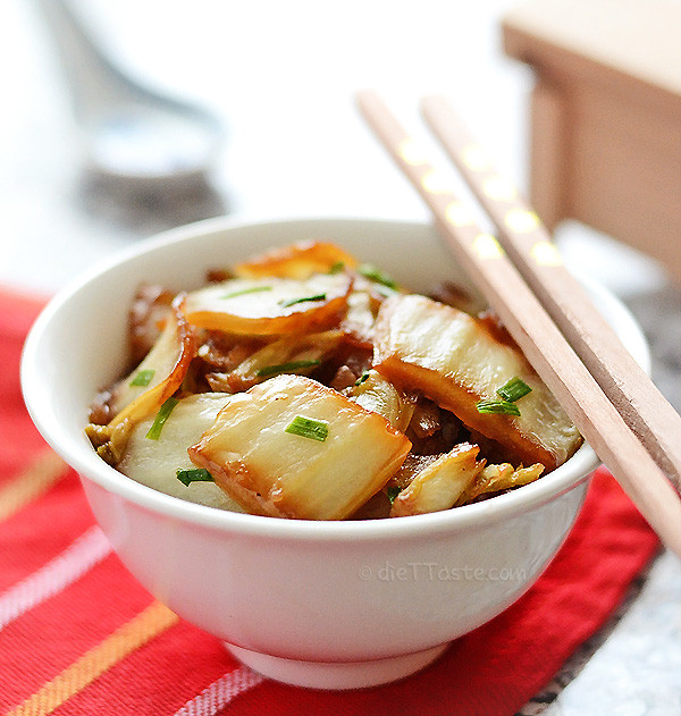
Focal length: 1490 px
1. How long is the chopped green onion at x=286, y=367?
0.5 in
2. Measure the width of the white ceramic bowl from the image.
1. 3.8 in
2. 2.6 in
1. 3.8 in
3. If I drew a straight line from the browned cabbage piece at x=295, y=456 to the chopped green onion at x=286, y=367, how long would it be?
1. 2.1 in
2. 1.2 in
2. 1.2 in
